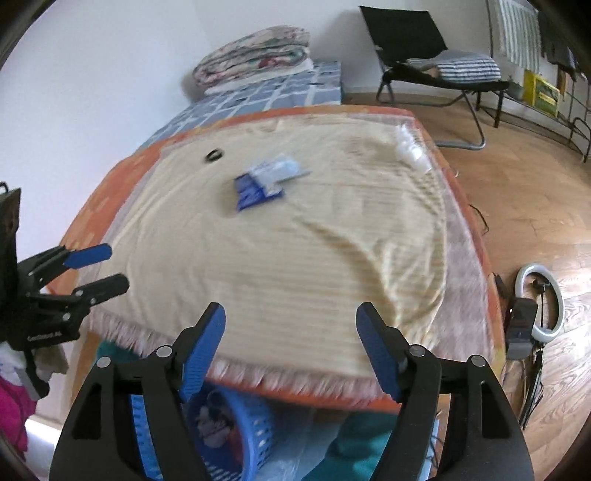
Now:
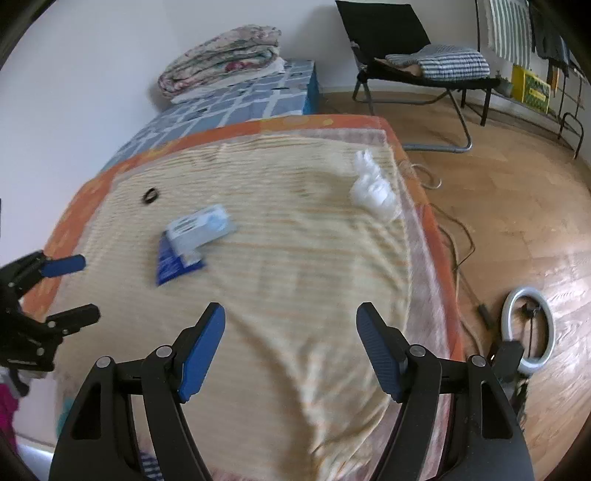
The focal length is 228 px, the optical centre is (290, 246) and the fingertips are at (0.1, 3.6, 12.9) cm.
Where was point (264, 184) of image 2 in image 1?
[324, 146]
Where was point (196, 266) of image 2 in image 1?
[276, 195]
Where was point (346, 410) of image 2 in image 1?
[414, 295]
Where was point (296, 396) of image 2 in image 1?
[376, 280]
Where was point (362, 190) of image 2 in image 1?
[403, 149]
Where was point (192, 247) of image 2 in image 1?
[273, 181]
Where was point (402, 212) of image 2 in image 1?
[431, 169]
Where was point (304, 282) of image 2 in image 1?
[368, 206]
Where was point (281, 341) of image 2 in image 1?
[358, 241]
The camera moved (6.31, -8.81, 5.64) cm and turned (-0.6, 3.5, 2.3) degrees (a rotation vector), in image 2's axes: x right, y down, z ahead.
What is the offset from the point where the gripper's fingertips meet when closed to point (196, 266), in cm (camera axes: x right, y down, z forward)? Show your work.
In image 1: (276, 195)
Lens distortion: small
Without the rotation = (276, 195) rotated by (0.6, -3.5, -2.3) degrees = (260, 193)
Disparity in y = 193 - 266 = -73 px
Pixels from centre = 193 - 246 = -53 px
Depth = (focal length × move down - pixels from centre × move ahead) / disparity = (228 × (-8.81) - (-53) × 5.64) / (-73) = (-2008.68 - (-298.92)) / (-73) = -1709.76 / (-73) = 23.4 cm
Right of the camera ≈ -10.3 cm
Down from the camera ≈ 2.2 cm
From the fingertips = (right, down, depth) - fingertips = (-10.3, 2.2, 23.4) - (0.1, 3.6, 12.9) = (-10.4, -1.4, 10.5) cm
If I closed now, would that point be between the fingertips? no
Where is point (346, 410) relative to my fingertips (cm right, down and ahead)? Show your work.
In image 1: (414, 295)
Lens distortion: too large to triangulate
Depth ≈ 13.7 cm
Right of the camera ≈ 4.2 cm
Down from the camera ≈ 12.5 cm
From the fingertips = (right, down, depth) - fingertips = (4.2, 12.5, 13.7) - (0.1, 3.6, 12.9) = (4.1, 8.9, 0.8) cm
If I closed now, would that point be between the fingertips? no
